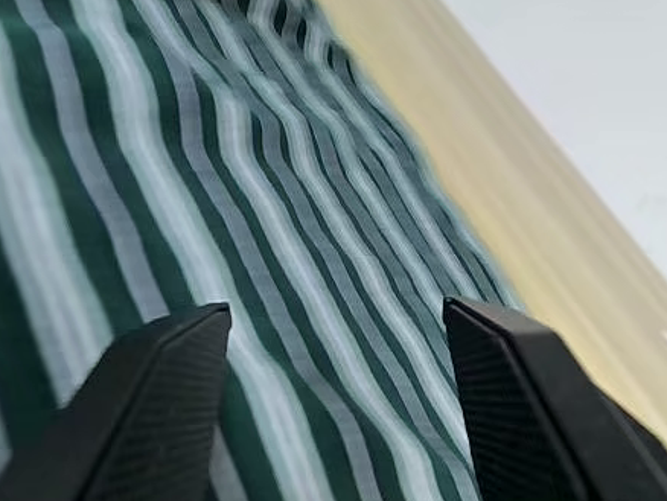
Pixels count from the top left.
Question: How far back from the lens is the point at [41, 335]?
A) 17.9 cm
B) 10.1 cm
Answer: B

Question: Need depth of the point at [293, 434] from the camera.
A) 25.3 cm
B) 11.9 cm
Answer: B

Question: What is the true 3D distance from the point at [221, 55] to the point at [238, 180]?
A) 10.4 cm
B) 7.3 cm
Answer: B

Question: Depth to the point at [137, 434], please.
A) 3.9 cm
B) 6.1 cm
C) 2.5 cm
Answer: B

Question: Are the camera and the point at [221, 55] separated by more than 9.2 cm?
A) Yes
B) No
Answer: A

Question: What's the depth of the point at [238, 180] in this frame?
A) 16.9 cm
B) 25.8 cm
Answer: A

